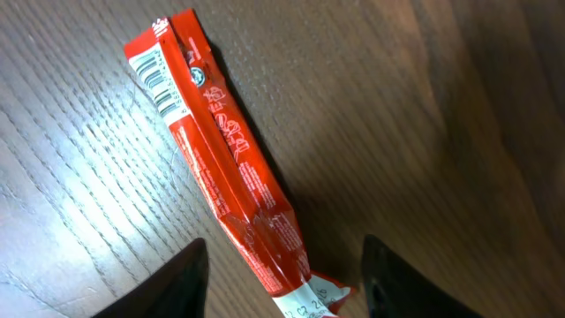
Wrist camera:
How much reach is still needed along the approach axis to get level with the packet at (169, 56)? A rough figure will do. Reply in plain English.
The axial distance from the jaws to the packet at (169, 56) is 0.05 m.
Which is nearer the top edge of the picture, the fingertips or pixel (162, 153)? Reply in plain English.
Pixel (162, 153) is closer to the top edge than the fingertips.
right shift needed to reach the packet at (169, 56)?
no
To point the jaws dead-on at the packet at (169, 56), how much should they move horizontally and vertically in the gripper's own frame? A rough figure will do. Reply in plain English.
To center the packet at (169, 56) on the tool axis, the gripper moves 0.04 m left and 0.06 m up.
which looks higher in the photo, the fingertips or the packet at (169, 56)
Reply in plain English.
The packet at (169, 56) is higher in the photo.
